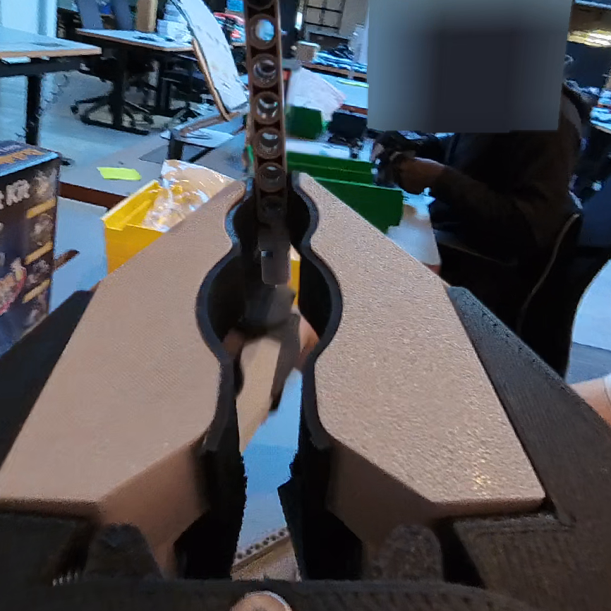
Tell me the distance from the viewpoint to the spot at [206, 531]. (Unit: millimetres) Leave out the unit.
418
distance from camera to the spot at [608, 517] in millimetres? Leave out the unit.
68
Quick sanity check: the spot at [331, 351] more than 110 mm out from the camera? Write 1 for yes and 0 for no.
0
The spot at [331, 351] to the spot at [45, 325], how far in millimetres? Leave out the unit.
45
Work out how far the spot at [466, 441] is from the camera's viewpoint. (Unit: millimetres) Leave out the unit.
74
